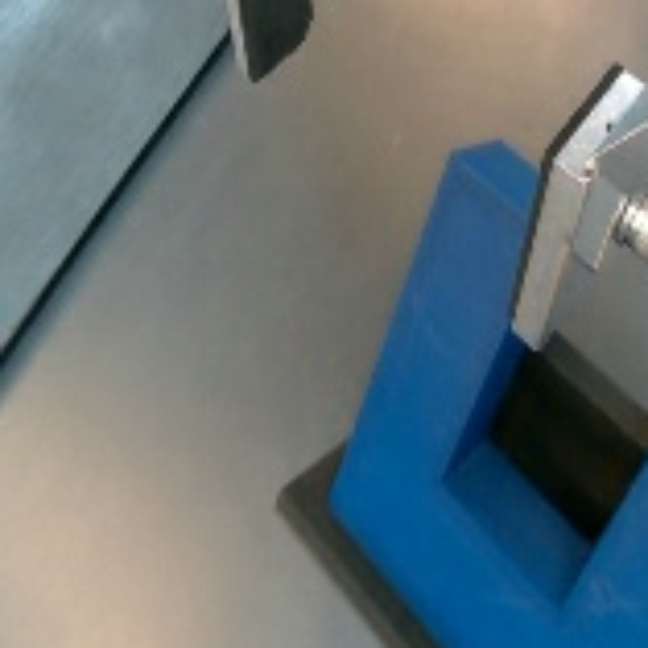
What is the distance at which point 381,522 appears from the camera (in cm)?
20.0

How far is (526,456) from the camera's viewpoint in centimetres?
20.0

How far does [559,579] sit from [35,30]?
268mm

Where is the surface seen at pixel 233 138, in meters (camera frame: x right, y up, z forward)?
(-0.042, 0.065, 0.301)

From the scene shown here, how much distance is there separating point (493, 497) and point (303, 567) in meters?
0.086

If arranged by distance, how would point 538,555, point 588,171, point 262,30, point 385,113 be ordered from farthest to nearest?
point 385,113, point 538,555, point 262,30, point 588,171

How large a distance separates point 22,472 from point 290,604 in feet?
0.434

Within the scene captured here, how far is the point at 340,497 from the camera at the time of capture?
210 millimetres

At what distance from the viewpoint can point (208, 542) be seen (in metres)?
0.257

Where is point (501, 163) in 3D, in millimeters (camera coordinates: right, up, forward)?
(47, 32, 168)

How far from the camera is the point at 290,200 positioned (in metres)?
0.284

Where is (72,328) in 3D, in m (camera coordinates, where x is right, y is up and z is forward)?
(-0.115, -0.001, 0.301)

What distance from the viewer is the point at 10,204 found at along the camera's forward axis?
293 mm

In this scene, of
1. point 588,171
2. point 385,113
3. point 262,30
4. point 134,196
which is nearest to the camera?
point 588,171

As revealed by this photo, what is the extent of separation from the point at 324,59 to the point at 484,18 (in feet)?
0.244

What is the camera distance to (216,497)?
0.261m

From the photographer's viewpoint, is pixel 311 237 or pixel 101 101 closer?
pixel 311 237

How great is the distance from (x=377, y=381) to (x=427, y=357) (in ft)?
0.063

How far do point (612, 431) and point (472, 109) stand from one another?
5.08 inches

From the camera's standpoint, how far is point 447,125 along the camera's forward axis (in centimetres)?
27.0

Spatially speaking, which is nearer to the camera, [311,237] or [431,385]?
[431,385]

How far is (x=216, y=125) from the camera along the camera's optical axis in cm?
30.5
